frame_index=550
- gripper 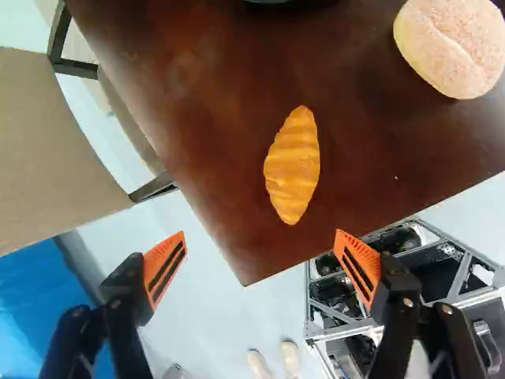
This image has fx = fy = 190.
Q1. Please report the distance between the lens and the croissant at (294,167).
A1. 213 millimetres

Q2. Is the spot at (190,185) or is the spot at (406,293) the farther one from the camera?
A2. the spot at (190,185)

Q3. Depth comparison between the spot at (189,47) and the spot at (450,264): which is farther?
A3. the spot at (450,264)

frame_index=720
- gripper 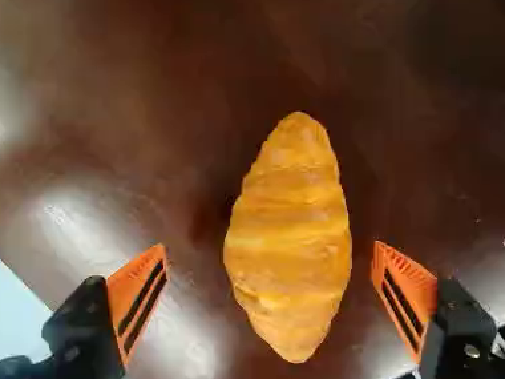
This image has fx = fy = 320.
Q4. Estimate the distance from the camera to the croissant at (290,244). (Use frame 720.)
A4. 147 millimetres

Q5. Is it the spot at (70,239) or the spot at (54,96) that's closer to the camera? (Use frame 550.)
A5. the spot at (54,96)

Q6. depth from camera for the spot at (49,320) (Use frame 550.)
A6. 1105 millimetres

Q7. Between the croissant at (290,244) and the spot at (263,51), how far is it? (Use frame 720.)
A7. 101 millimetres

